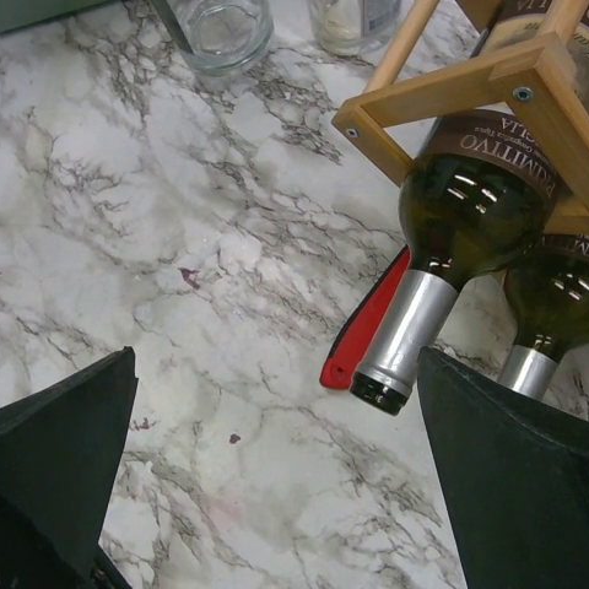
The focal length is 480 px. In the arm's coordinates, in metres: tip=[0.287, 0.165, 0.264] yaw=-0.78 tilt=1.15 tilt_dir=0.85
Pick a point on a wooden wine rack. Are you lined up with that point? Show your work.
Wooden wine rack: pixel (528, 74)
Where the gripper would land, going straight down: (334, 407)
Error right in the image: about 0.091 m
Error up in the image: about 0.100 m
Image right, in the arm's axes = (cos(yaw), sin(yaw)) = (cos(-0.78), sin(-0.78)) = (0.711, -0.703)
Image up, in the arm's axes = (-sin(yaw), cos(yaw)) = (0.703, 0.711)
Move = error right * image right + error up * image up = 0.091 * (0.711, -0.703) + 0.100 * (0.703, 0.711) = (0.135, 0.007) m
New position = tip + move = (0.287, 0.165) + (0.135, 0.007) = (0.422, 0.172) m
Length of the move = sqrt(0.135^2 + 0.007^2) = 0.135 m
Lined up (within 0.02 m)? 0.135 >= 0.02, so no
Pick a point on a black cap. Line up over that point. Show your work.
Black cap: pixel (383, 398)
Where the gripper would land, going straight down: (334, 407)
Error right in the image: about 0.035 m
Error up in the image: about -0.005 m
Image right, in the arm's axes = (cos(yaw), sin(yaw)) = (cos(-0.78), sin(-0.78)) = (0.711, -0.703)
Image up, in the arm's axes = (-sin(yaw), cos(yaw)) = (0.703, 0.711)
Move = error right * image right + error up * image up = 0.035 * (0.711, -0.703) + (-0.005) * (0.703, 0.711) = (0.021, -0.028) m
New position = tip + move = (0.287, 0.165) + (0.021, -0.028) = (0.308, 0.137) m
Length of the move = sqrt(0.021^2 + (-0.028)^2) = 0.035 m
Lined up before moving (within 0.02 m)? 0.035 >= 0.02, so no
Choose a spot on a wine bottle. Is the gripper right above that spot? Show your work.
Wine bottle: pixel (476, 201)
Where the gripper would land, going straight down: (334, 407)
Error right in the image: about 0.083 m
Error up in the image: about 0.081 m
Image right, in the arm's axes = (cos(yaw), sin(yaw)) = (cos(-0.78), sin(-0.78)) = (0.711, -0.703)
Image up, in the arm's axes = (-sin(yaw), cos(yaw)) = (0.703, 0.711)
Move = error right * image right + error up * image up = 0.083 * (0.711, -0.703) + 0.081 * (0.703, 0.711) = (0.116, -0.001) m
New position = tip + move = (0.287, 0.165) + (0.116, -0.001) = (0.403, 0.164) m
Length of the move = sqrt(0.116^2 + (-0.001)^2) = 0.116 m
Lined up (within 0.02 m)? 0.116 >= 0.02, so no
